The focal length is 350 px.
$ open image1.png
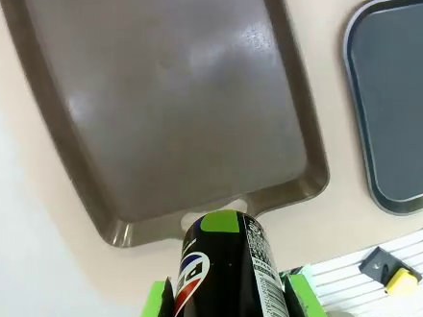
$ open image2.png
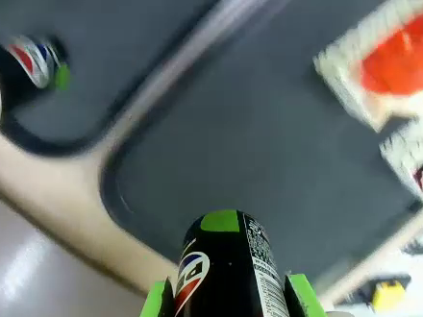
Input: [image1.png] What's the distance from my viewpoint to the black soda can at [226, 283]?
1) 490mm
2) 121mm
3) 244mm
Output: 2) 121mm
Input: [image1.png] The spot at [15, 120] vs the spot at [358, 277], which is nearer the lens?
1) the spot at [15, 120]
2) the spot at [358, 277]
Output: 1) the spot at [15, 120]
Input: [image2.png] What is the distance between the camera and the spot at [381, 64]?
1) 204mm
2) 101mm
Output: 1) 204mm
